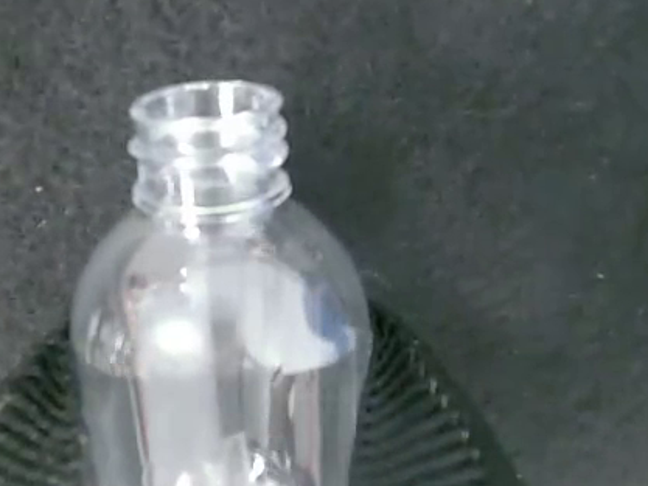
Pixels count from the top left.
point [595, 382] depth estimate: 154 mm.
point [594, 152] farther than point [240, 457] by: 22 mm.
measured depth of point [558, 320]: 146 mm.
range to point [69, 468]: 94 mm.
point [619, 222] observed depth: 138 mm.
